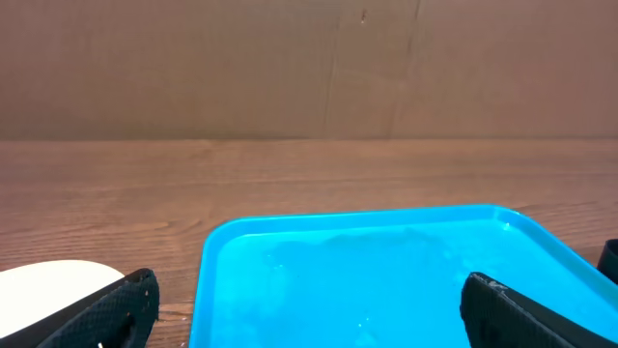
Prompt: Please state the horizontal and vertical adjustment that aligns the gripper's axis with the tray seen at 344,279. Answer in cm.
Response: It's 3.4 centimeters right and 16.1 centimeters down in the gripper's frame.

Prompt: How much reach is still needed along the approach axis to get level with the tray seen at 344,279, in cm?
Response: Estimated 16.6 centimeters.

